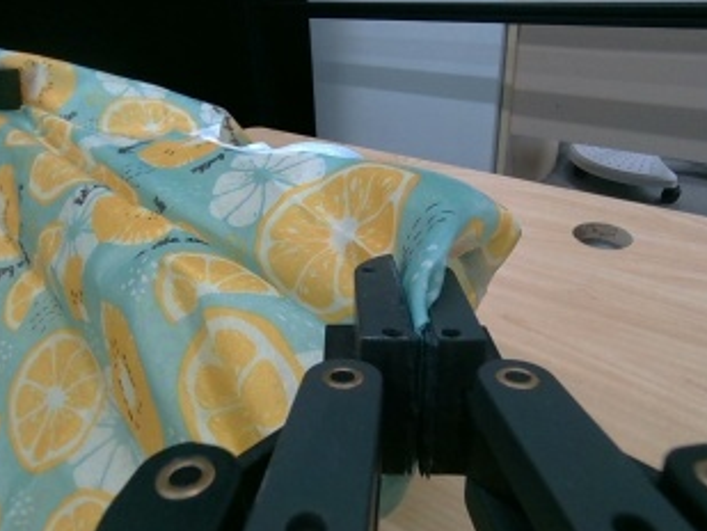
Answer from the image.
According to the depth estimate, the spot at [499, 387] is 2.7in from the camera.
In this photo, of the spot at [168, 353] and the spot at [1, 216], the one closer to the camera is the spot at [168, 353].
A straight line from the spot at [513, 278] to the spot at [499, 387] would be 13.6in long.
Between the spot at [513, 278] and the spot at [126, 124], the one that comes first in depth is the spot at [126, 124].
